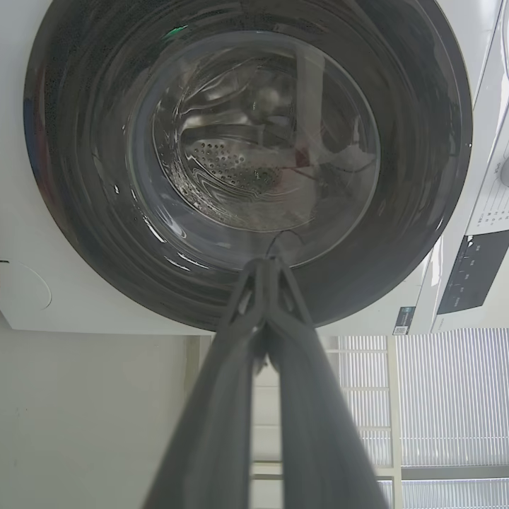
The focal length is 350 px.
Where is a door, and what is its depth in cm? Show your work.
Location: (85, 234)
Edge pixels: (32, 165), (467, 165)
Size in pixels = 467 - 32 = 435 px
Real size ~ 48.5 cm
Depth = focal length * real size / size in pixels = 350 * 48.5 / 435 = 39.0 cm
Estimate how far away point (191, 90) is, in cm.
40.9
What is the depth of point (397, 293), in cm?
52.6
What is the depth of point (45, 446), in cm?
72.8
